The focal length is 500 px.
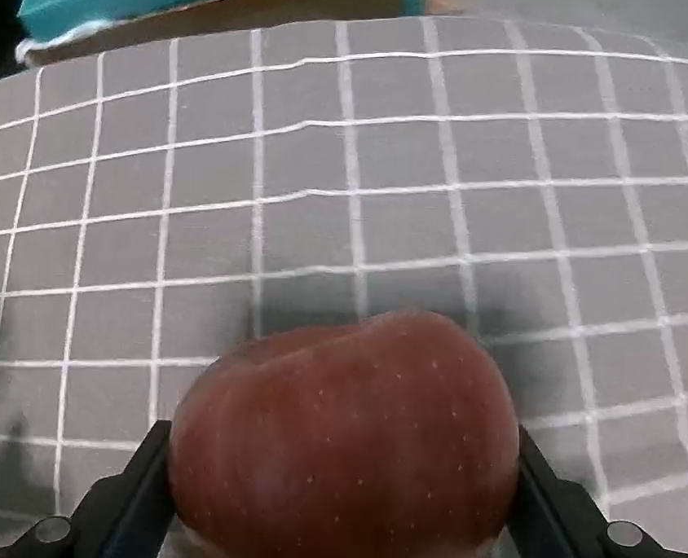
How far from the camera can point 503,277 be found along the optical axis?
0.609 ft

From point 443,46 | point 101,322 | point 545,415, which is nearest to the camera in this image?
point 545,415

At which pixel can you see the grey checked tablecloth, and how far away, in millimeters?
(442, 201), 197 millimeters

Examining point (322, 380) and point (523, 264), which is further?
point (523, 264)

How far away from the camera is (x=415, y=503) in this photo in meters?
0.07

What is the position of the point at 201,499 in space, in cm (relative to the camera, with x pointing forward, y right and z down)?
(7.8, -2.4, 3.8)

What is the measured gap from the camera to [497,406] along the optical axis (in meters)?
0.08

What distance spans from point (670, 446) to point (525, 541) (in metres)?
0.11

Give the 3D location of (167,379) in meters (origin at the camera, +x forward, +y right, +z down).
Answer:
(0.177, -0.066, 0.037)

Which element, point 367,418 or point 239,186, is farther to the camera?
point 239,186

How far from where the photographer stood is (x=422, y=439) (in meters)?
0.07

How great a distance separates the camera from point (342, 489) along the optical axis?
69 millimetres

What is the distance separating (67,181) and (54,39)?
0.24 m

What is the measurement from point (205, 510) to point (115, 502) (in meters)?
0.02

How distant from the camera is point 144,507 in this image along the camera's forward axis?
79 mm

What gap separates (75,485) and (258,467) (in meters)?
0.13

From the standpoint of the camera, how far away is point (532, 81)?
20.5cm

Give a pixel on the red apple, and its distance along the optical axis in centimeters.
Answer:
[344,467], 6.9 centimeters

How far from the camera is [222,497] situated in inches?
2.93
